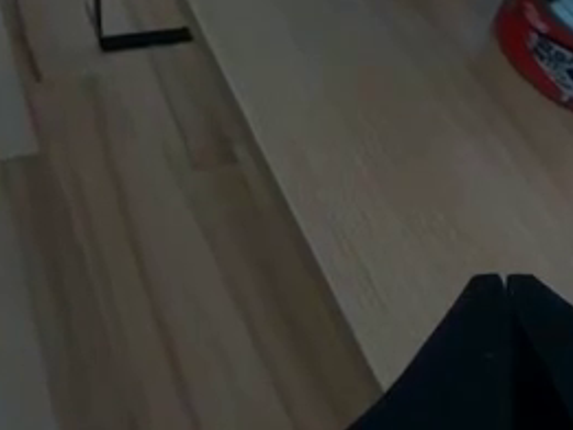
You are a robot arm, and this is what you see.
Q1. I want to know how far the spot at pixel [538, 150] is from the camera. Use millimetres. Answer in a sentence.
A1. The spot at pixel [538, 150] is at a depth of 256 mm.

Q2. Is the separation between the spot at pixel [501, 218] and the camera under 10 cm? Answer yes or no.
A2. no

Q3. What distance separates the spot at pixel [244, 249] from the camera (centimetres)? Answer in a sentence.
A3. The spot at pixel [244, 249] has a depth from the camera of 38.3 cm.

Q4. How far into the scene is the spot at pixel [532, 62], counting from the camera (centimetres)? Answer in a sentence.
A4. The z-distance from the camera to the spot at pixel [532, 62] is 27.2 cm.

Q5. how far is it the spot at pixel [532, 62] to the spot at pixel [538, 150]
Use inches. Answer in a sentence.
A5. A straight line from the spot at pixel [532, 62] to the spot at pixel [538, 150] would be 1.6 in long.

